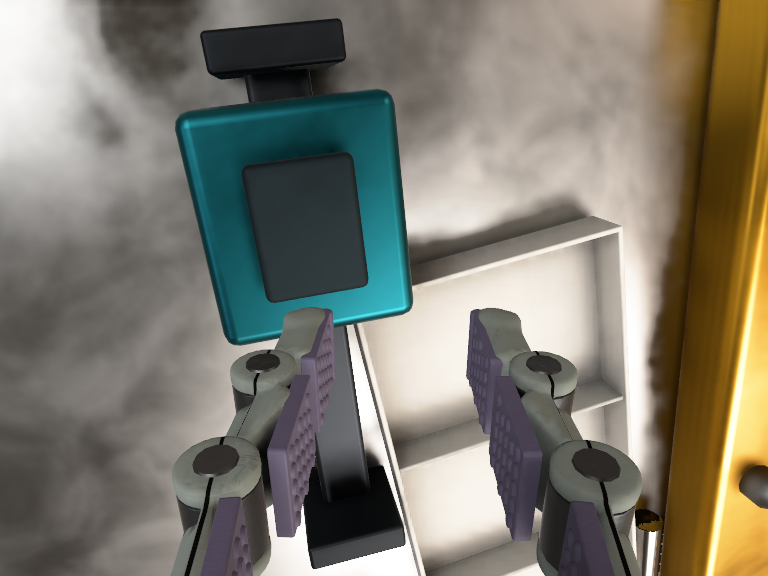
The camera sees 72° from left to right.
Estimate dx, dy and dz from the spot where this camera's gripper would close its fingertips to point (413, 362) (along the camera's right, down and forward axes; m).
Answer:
(0.013, 0.020, 0.172)

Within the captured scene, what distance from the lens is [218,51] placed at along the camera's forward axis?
0.192m

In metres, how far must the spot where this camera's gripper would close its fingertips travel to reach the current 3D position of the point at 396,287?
0.084

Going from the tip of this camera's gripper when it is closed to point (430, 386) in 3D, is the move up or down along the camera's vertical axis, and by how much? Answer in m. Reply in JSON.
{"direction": "down", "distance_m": 0.036}

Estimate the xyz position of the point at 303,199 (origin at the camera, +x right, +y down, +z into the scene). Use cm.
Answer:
(-2.9, -3.2, 19.0)

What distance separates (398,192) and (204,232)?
75mm

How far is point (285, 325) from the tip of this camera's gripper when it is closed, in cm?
3.4

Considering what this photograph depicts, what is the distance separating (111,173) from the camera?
246mm

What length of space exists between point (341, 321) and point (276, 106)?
86 millimetres

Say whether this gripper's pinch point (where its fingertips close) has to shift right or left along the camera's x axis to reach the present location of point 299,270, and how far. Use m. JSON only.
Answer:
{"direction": "left", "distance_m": 0.036}

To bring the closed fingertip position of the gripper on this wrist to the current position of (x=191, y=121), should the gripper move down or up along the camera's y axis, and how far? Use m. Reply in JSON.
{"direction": "up", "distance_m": 0.080}

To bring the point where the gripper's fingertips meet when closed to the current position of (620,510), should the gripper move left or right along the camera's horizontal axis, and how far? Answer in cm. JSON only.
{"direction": "right", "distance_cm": 3.3}

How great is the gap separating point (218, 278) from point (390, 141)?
0.083 metres

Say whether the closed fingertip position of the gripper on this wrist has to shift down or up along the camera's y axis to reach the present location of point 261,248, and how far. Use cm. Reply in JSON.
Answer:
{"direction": "up", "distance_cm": 3.7}

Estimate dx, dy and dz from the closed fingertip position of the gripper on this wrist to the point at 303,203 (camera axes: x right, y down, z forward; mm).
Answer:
(-33, -53, 52)

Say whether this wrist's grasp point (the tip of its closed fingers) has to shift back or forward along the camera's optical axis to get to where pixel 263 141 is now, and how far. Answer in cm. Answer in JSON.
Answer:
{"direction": "forward", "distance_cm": 5.1}

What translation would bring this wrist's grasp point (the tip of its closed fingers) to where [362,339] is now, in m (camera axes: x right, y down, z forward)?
(-0.016, 0.003, 0.132)

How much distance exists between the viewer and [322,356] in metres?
0.133

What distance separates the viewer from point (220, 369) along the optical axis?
28.9 centimetres

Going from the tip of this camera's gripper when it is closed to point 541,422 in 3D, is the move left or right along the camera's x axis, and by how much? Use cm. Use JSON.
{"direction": "right", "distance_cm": 2.6}
